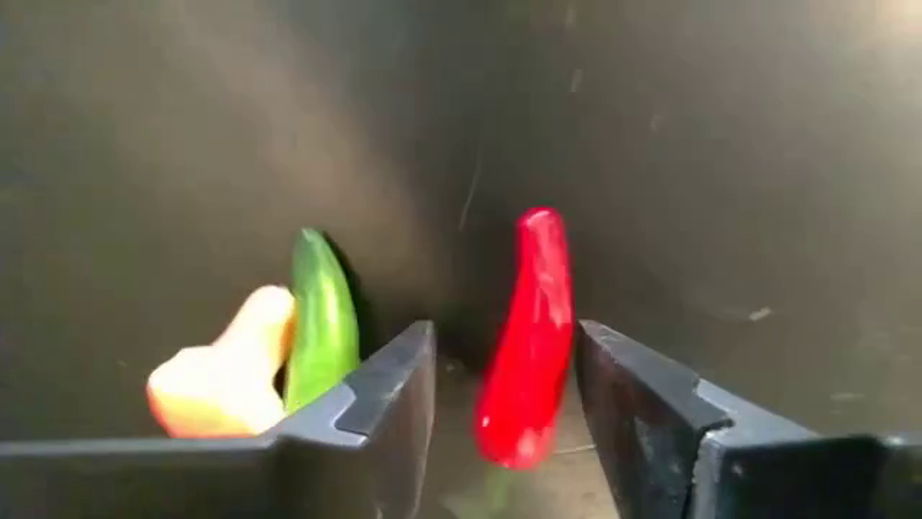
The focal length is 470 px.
Input: Which of the two gets the smaller horizontal pixel coordinate, the red pepper at 532,332 or the green pepper at 320,325?
Output: The green pepper
Input: Sweeping the gripper from the image's left edge toward its right edge, which object does it meet first, the green pepper at 320,325 or the red pepper at 532,332?
Output: The green pepper
